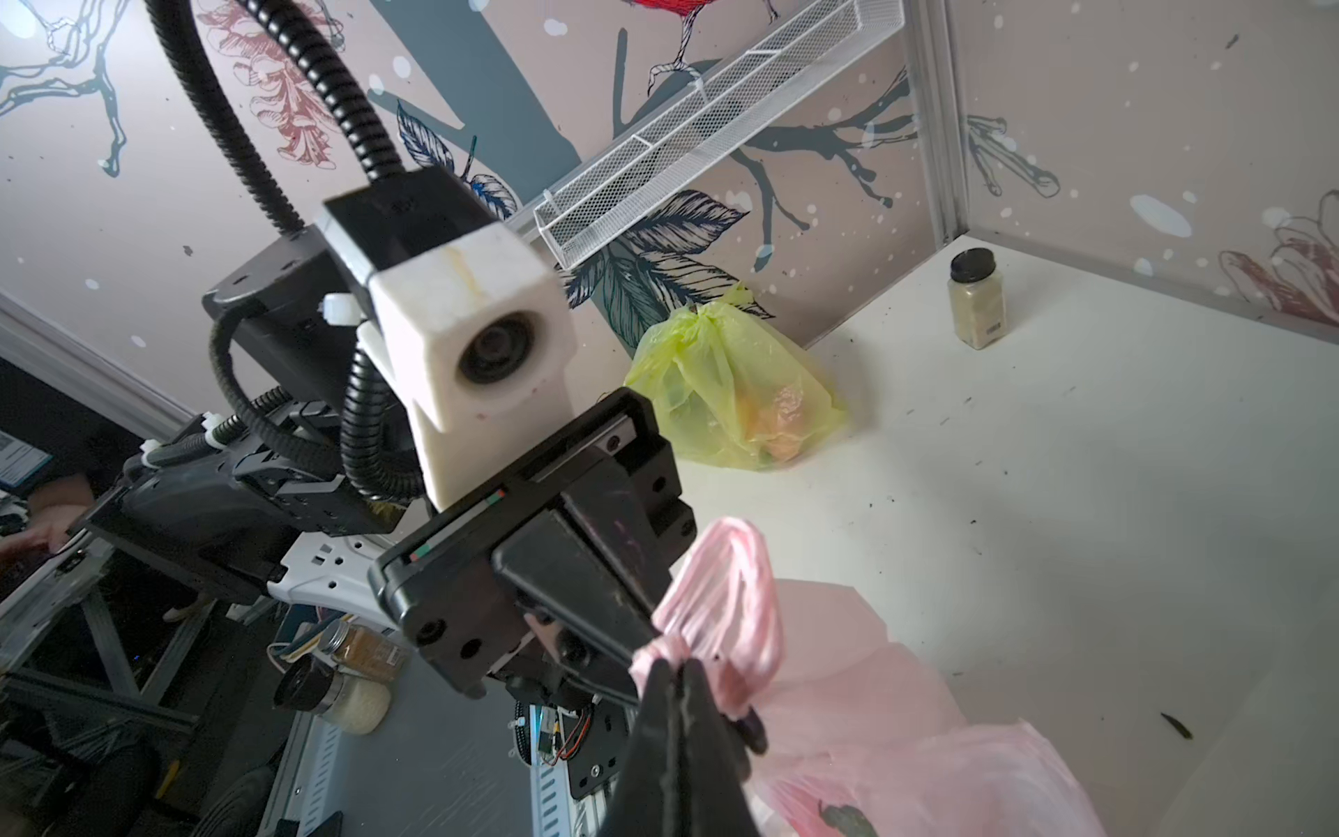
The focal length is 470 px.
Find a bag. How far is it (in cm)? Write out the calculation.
Position in the image: (746, 405)
Edges: (675, 311), (782, 462)
Apparent size = √((782 − 675)² + (462 − 311)²) = 185 px
True size ≈ 22.0 cm
Depth = focal length × true size ÷ apparent size = 470 × 22.0 ÷ 185 = 55.9 cm
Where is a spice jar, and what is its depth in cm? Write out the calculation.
Position in the image: (973, 277)
Edges: (971, 249), (982, 347)
Apparent size = √((982 − 971)² + (347 − 249)²) = 99 px
True size ≈ 11.1 cm
Depth = focal length × true size ÷ apparent size = 470 × 11.1 ÷ 99 = 52.7 cm
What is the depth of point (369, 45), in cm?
46.8
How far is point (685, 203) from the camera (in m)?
0.640
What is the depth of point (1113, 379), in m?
0.472
